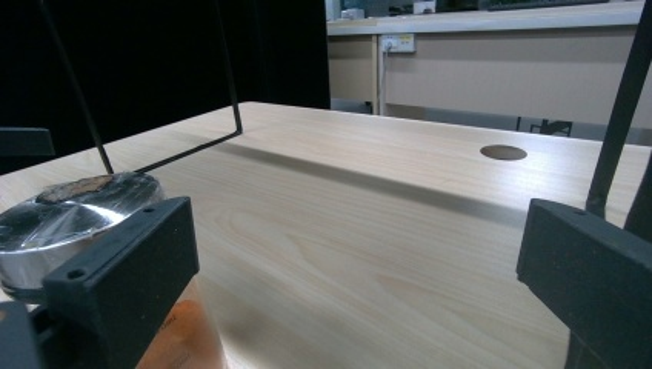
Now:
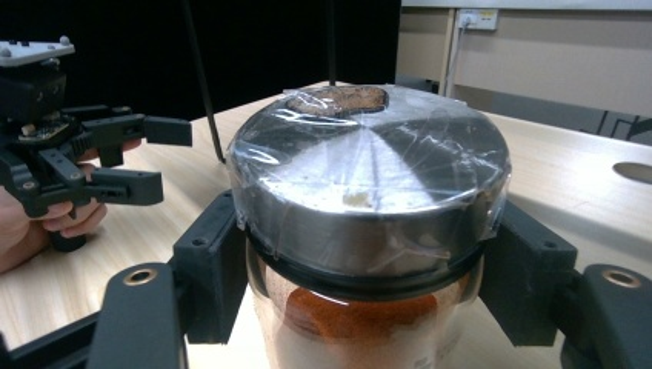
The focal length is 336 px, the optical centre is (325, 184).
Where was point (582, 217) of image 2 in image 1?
[463, 184]
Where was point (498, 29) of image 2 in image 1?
[417, 51]
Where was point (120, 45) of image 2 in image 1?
[32, 81]
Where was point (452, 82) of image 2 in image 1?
[384, 101]
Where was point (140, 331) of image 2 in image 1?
on the gripper
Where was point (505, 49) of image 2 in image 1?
[425, 69]
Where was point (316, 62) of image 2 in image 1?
[249, 90]
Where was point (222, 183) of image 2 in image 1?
hidden
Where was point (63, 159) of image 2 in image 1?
out of view
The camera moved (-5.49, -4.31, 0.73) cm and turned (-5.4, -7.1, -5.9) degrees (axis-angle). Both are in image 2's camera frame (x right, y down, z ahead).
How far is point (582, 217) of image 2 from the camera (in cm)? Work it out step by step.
In image 1: (463, 184)
Lens distortion: small
Corrected for the turn = (463, 184) rotated by (5.4, 7.1, 5.9) degrees = (516, 169)
Parallax in x = 516 - 582 = -66 px
Pixels from centre = 516 - 325 = 191 px
Depth = (focal length * move right - pixels from centre * move ahead) / parallax = (336 * (-5.49) - 191 * 0.73) / (-66) = (-1844.64 - 139.43) / (-66) = -1984.07 / (-66) = 30.1 cm
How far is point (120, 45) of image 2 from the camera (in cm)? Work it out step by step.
In image 1: (32, 81)
Lens distortion: small
Corrected for the turn = (32, 81) rotated by (5.4, 7.1, 5.9) degrees = (102, 30)
Parallax in x = 102 - 120 = -18 px
Pixels from centre = 102 - 325 = -223 px
Depth = (focal length * move right - pixels from centre * move ahead) / parallax = (336 * (-5.49) - (-223) * 0.73) / (-18) = (-1844.64 - (-162.79)) / (-18) = -1681.85 / (-18) = 93.4 cm
